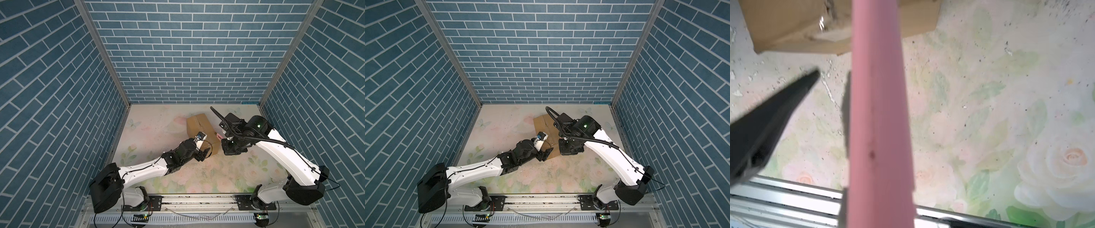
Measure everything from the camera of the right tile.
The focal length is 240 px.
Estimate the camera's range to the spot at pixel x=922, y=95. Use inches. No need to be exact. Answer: 13 in
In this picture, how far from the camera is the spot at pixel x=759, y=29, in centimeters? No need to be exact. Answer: 15 cm
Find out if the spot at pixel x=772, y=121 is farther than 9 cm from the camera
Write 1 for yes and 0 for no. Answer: 1
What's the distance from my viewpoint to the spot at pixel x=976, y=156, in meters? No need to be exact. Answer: 0.34 m
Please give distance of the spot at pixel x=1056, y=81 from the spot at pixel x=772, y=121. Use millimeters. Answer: 324 mm
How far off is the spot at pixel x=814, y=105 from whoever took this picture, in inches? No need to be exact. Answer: 13 in
